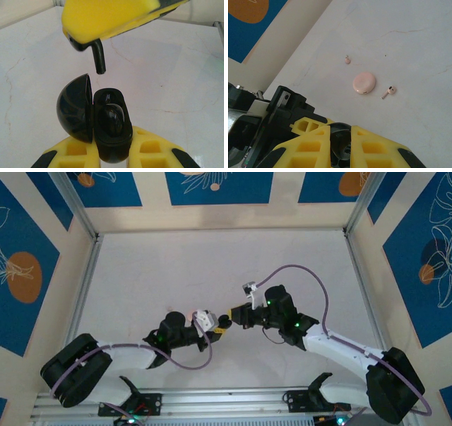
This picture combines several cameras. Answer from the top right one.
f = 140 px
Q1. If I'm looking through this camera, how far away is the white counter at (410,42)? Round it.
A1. 28 centimetres

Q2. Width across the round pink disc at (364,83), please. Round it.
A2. 5 centimetres

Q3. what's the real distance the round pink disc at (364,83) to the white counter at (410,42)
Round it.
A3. 13 centimetres

